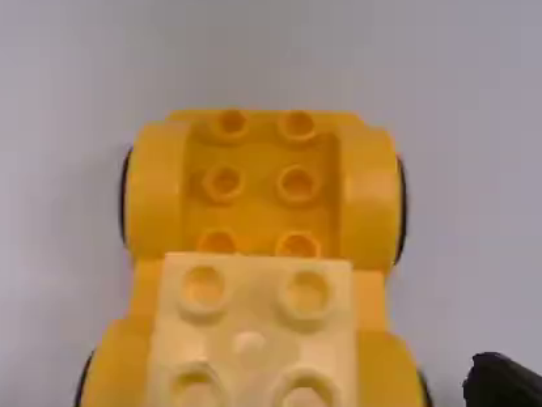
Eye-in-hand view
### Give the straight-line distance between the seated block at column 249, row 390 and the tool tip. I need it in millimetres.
approximately 19 mm

